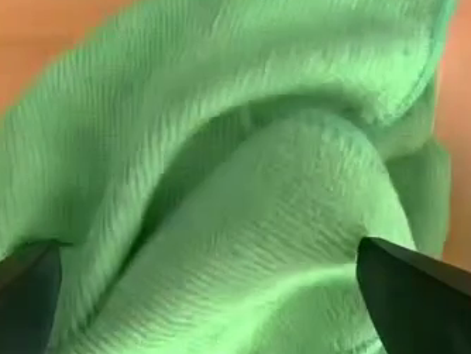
[request] how far in front of the tool tip is the green towel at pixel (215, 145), along the approach
[reply] 0.9 in or so.
[request] Does the hand's line of travel pass the green towel at a distance of 0.4 in or less? Write 1 for yes and 0 for no.
[reply] 0
